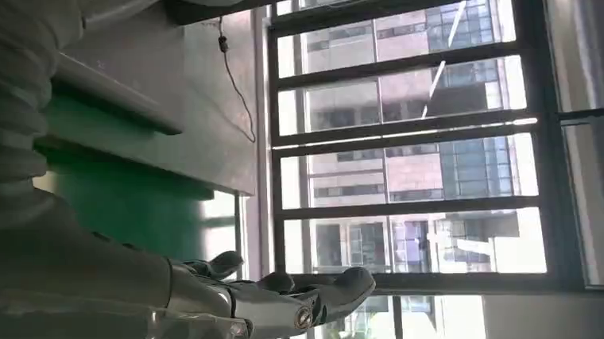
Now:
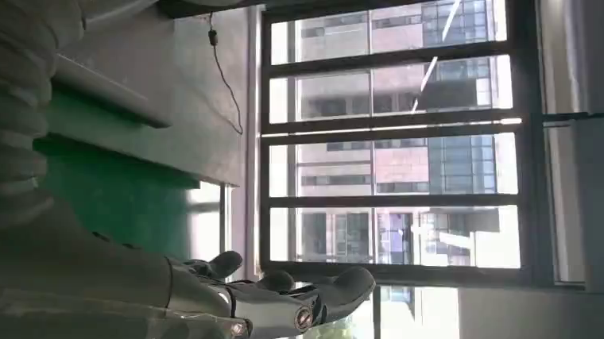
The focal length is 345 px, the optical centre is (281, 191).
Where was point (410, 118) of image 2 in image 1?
[420, 124]
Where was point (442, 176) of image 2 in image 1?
[456, 182]
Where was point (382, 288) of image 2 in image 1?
[401, 298]
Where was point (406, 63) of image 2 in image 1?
[413, 69]
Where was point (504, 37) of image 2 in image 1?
[512, 38]
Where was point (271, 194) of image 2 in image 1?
[284, 207]
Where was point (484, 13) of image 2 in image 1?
[489, 18]
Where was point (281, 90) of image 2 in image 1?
[290, 102]
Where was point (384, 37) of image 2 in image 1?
[389, 46]
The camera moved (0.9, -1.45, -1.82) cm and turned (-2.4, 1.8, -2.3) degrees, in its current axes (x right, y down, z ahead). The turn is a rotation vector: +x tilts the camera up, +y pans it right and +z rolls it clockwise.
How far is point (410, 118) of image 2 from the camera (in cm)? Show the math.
Same point in image 1: (420, 124)
Lens distortion: small
With the camera's turn undone = (420, 124) rotated by (2.4, -1.8, 2.3) degrees = (412, 115)
Shift in y = 115 - 118 = -3 px, too small to triangulate
Depth by eye ≈ 256.6 cm
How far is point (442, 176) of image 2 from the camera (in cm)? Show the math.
Same point in image 1: (456, 182)
Lens distortion: small
With the camera's turn undone = (456, 182) rotated by (2.4, -1.8, 2.3) degrees = (443, 174)
Shift in y = 174 - 176 = -2 px, too small to triangulate
Depth by eye ≈ 244.2 cm
